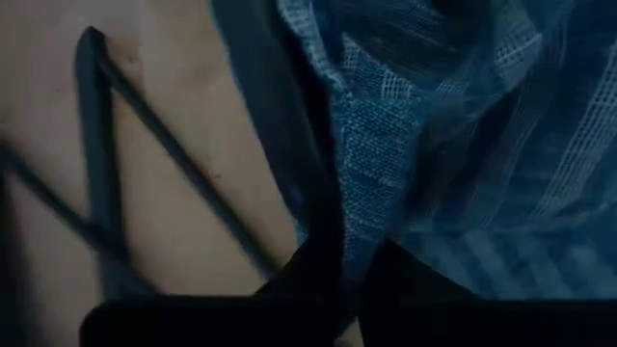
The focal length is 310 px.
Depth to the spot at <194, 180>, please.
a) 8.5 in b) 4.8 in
a
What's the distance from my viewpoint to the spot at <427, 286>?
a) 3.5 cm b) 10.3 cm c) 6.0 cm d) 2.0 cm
c
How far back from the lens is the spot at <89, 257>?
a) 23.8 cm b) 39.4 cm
a
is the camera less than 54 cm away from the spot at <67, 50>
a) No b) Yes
b
